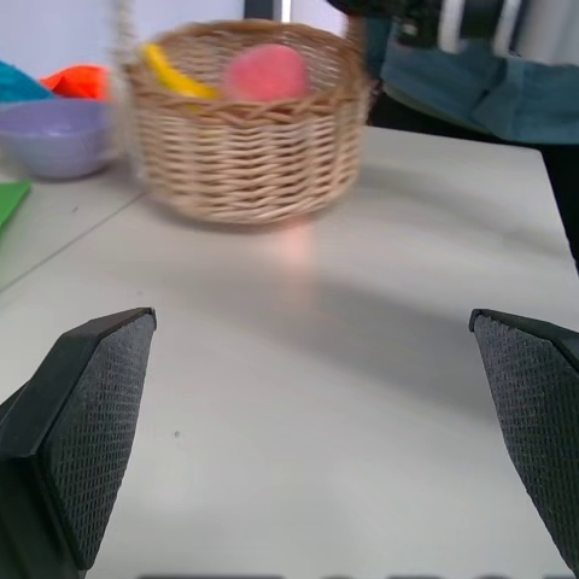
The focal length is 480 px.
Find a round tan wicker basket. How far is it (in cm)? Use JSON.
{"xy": [224, 162], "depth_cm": 35.1}
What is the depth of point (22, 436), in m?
0.060
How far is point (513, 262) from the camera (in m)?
0.377
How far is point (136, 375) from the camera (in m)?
0.093
